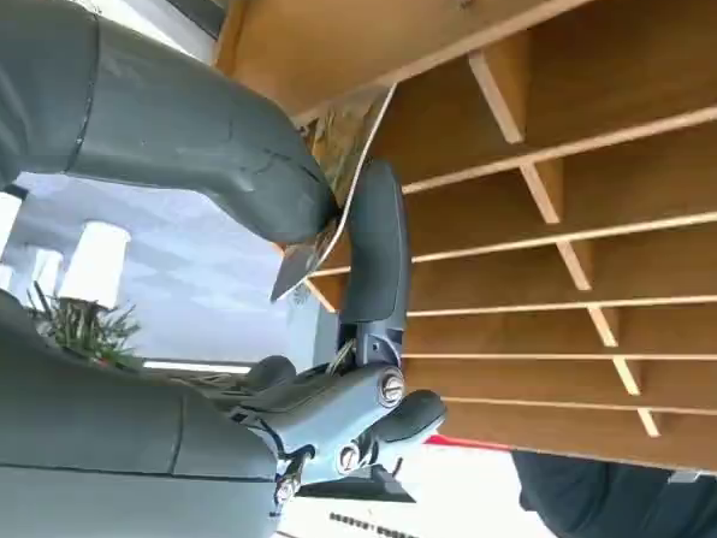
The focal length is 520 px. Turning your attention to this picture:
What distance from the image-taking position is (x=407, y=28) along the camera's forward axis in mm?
120

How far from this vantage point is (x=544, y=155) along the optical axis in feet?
0.385

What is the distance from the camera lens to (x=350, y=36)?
135 mm

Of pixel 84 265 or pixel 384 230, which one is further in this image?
pixel 84 265

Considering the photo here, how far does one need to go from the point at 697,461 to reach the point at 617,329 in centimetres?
6.1

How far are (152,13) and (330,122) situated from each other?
0.271 ft

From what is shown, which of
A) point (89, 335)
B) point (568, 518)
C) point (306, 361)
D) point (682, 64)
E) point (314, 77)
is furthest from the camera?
point (89, 335)

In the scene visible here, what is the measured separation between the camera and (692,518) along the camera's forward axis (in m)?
0.699

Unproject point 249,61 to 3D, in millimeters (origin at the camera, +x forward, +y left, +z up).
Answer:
(171, 36, 69)

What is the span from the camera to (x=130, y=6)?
0.538ft

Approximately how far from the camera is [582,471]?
0.702 meters

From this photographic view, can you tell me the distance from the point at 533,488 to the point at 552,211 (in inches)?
27.64

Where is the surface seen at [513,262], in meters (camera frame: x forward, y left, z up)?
(0.166, -0.048, 0.002)

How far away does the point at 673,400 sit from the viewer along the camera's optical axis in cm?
16.6

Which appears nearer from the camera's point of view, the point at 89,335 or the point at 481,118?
the point at 481,118

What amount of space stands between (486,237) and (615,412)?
10.0 cm

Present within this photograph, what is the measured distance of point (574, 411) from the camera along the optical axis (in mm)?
205
